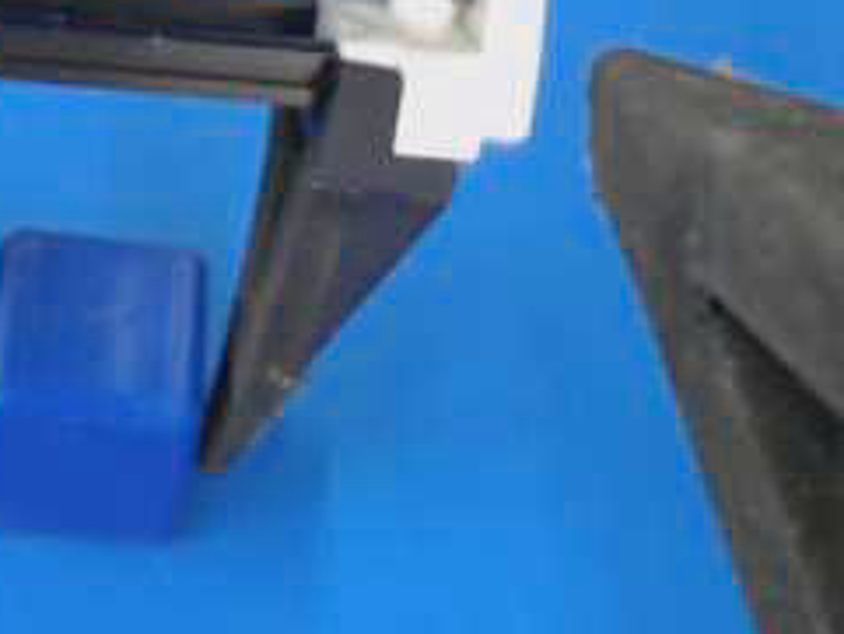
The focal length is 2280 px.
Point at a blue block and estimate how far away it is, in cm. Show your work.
Location: (92, 373)
Edges: (75, 532), (104, 243)
Apparent size = sqrt((104 - 75)^2 + (532 - 243)^2) = 290 px
True size ≈ 5.4 cm
Distance = focal length * true size / apparent size = 2280 * 5.4 / 290 = 42.5 cm
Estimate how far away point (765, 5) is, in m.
0.566
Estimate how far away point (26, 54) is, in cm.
33.6
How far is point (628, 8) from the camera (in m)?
0.557
